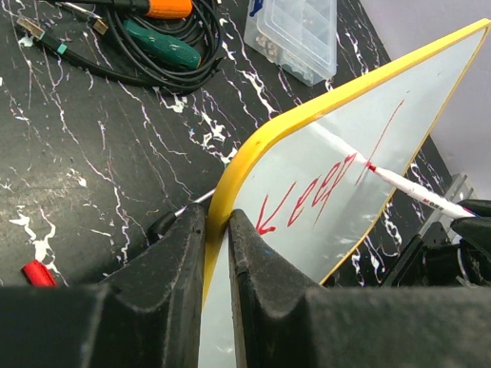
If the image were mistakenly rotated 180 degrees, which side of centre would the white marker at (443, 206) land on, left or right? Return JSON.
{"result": "left"}
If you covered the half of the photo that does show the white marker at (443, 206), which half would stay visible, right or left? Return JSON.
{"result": "left"}
